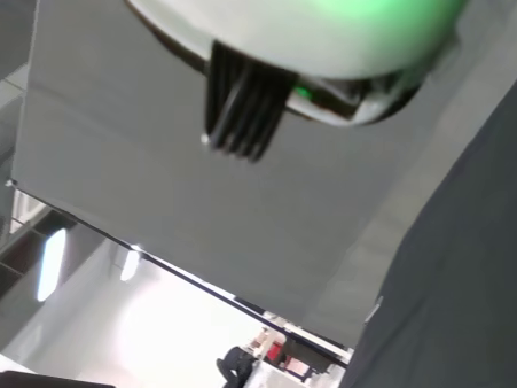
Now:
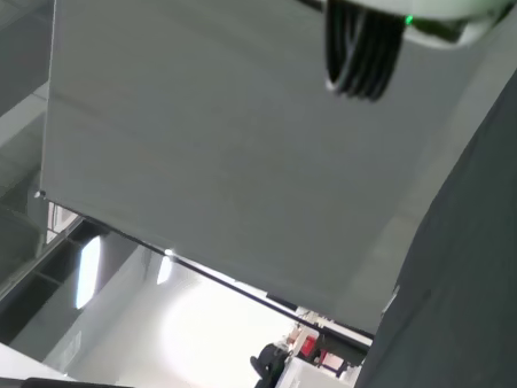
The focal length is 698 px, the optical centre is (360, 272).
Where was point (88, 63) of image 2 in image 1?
[71, 55]
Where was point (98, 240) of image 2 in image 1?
[63, 232]
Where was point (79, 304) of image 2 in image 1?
[41, 297]
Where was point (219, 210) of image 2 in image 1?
[196, 210]
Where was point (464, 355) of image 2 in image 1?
[463, 369]
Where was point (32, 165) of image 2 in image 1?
[1, 153]
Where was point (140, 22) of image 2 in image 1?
[127, 17]
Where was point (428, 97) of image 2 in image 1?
[412, 109]
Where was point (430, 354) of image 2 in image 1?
[423, 365]
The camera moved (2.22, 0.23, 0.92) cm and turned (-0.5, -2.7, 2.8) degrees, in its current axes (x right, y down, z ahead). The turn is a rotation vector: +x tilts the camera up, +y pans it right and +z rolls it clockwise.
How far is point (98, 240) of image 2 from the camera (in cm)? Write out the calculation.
Same point in image 1: (63, 232)
Lens distortion: small
With the camera's turn undone = (63, 232) rotated by (0.5, 2.7, -2.8) degrees = (99, 240)
Shift in x = 99 - 98 = 1 px, too small to triangulate
Estimated depth ≈ 690.7 cm
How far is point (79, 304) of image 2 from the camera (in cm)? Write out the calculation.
Same point in image 1: (41, 297)
Lens distortion: small
With the camera's turn undone = (41, 297) rotated by (0.5, 2.7, -2.8) degrees = (81, 305)
Shift in x = 81 - 79 = 2 px, too small to triangulate
Estimated depth ≈ 676.8 cm
